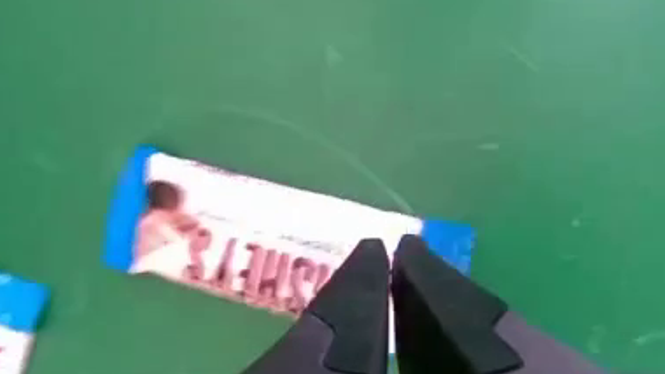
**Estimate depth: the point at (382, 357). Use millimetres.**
Estimated at 65 millimeters.

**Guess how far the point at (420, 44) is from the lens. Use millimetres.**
Roughly 134 millimeters from the viewpoint.

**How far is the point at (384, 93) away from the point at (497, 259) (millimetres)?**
Around 47 millimeters.

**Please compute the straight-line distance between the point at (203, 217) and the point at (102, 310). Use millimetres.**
It's about 40 millimeters.

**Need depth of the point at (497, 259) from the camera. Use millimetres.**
128 millimeters from the camera.

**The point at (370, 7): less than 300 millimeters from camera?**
Yes.

